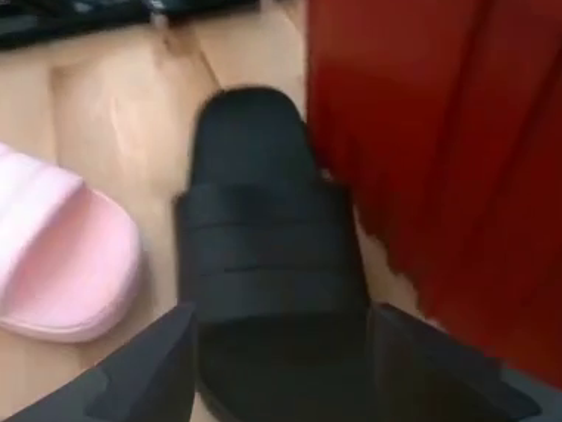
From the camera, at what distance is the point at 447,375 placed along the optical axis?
7.4cm

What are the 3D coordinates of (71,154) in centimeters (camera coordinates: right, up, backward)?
(-15.6, 4.2, -34.8)

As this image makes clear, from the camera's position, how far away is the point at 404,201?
238 millimetres

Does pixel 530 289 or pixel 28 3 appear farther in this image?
pixel 28 3

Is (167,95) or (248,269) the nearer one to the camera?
(248,269)

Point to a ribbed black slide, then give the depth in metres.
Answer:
(270,248), 0.240 metres

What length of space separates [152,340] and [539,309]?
156 mm

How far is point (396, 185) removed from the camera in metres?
0.24

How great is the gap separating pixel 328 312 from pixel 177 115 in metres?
0.22

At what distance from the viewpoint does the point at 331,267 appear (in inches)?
9.32

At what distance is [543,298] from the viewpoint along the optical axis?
0.18 meters

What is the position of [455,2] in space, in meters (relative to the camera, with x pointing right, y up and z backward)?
(0.054, 0.065, -0.157)

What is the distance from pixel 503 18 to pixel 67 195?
0.22m

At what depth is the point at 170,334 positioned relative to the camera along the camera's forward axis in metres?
0.08

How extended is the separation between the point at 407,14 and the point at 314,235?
11.1 centimetres

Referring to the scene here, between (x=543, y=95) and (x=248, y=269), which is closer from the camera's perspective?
(x=543, y=95)

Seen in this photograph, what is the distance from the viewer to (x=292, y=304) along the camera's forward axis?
223 mm

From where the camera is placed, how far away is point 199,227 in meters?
0.25
